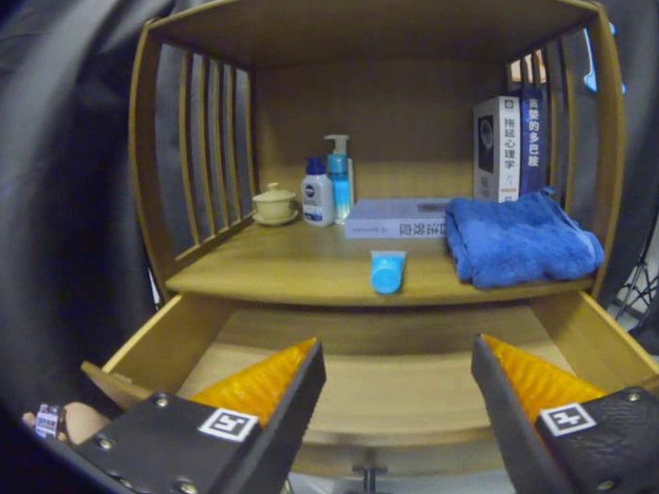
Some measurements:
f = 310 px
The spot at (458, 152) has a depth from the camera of 22.3 inches.
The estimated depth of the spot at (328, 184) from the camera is 21.7 inches.
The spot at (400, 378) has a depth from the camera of 13.6 inches.
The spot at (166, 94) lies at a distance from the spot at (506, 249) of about 34.6 inches.
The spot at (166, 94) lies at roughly 26.1 inches from the camera.
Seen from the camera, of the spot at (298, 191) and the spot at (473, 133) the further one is the spot at (298, 191).
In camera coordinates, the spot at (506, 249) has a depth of 10.8 inches.
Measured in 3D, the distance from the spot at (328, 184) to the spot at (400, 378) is 15.2 inches.
